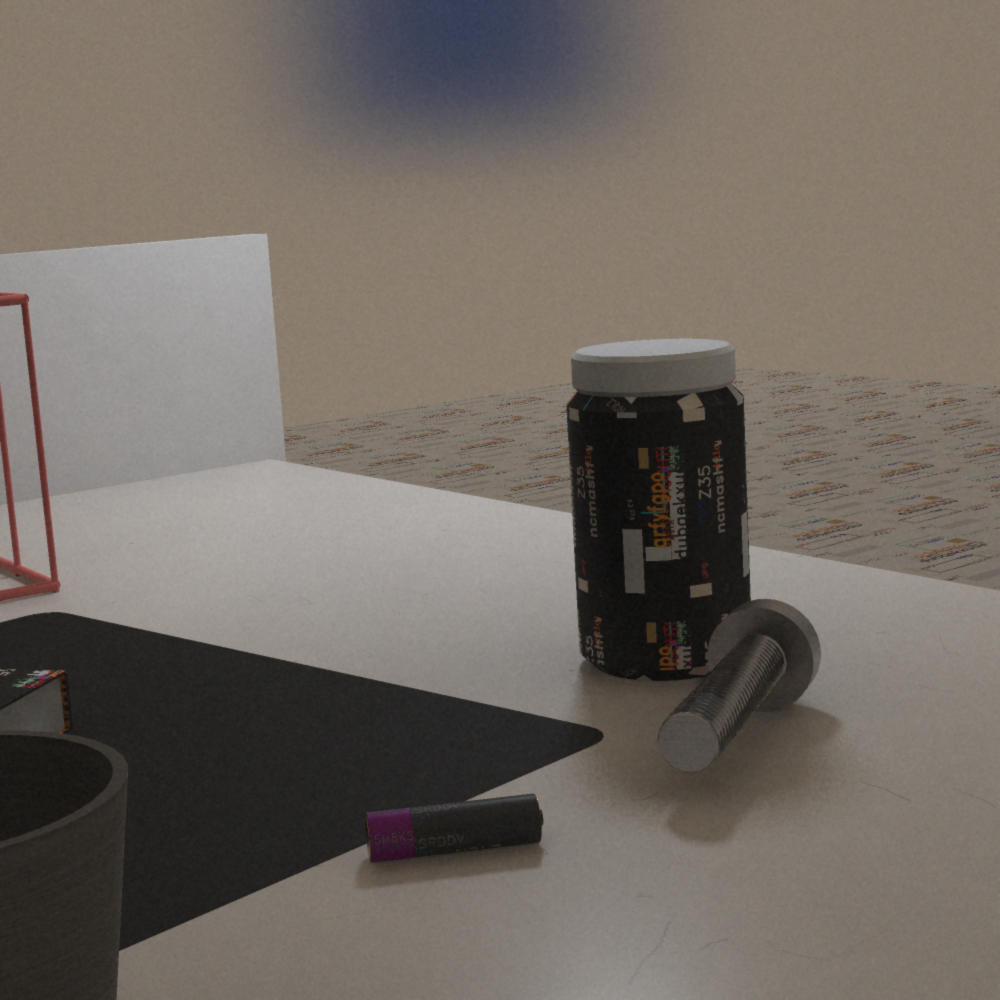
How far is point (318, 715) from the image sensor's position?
0.653 metres

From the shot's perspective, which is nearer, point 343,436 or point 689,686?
point 689,686

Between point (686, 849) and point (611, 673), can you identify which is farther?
point (611, 673)

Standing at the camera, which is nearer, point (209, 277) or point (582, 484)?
point (582, 484)

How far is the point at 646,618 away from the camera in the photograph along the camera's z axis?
0.661 m

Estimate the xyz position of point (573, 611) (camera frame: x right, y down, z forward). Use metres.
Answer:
(0.032, 0.049, 0.782)

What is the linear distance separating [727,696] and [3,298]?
452 millimetres

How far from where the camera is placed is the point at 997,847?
49.4cm

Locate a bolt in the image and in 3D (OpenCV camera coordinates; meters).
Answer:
(742, 680), at (0.079, 0.059, 0.577)

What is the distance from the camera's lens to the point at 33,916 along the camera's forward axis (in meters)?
0.323

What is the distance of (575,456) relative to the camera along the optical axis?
0.671m

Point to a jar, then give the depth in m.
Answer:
(657,503), 0.651 m

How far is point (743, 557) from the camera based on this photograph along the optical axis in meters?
0.673

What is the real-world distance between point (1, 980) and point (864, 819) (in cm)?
28.0

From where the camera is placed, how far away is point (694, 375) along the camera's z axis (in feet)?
2.126

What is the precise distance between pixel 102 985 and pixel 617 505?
1.137 ft

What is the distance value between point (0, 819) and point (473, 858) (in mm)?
165

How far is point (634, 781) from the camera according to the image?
564mm

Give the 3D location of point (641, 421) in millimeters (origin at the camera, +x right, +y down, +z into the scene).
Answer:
(52, -29, 647)
